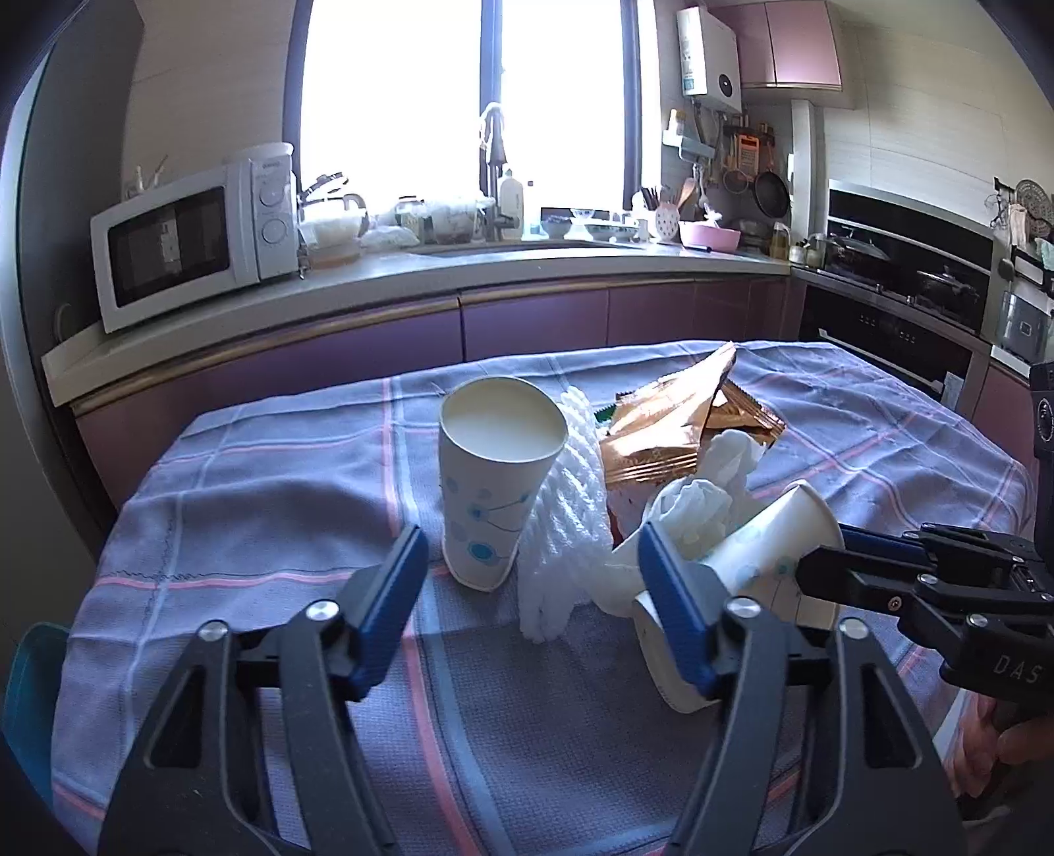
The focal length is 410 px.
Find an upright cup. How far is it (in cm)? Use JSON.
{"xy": [496, 475], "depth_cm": 13.7}
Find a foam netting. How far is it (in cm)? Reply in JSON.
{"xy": [568, 527], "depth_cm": 13.9}
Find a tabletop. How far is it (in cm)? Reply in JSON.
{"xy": [264, 527], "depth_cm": 20.2}
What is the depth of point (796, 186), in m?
1.477
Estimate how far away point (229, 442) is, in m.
0.282
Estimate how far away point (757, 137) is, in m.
1.451
